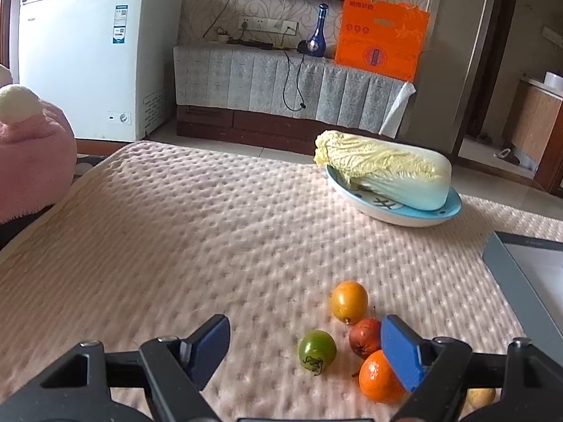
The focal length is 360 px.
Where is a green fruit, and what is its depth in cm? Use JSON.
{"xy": [316, 349], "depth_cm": 24.3}
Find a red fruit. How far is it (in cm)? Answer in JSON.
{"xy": [366, 334], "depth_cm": 25.7}
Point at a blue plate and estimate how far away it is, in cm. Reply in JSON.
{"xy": [369, 206], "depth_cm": 42.3}
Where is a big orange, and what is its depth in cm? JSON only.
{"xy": [379, 383], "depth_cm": 21.9}
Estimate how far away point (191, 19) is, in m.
1.762
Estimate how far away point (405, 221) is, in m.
0.427
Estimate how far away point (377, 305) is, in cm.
32.0
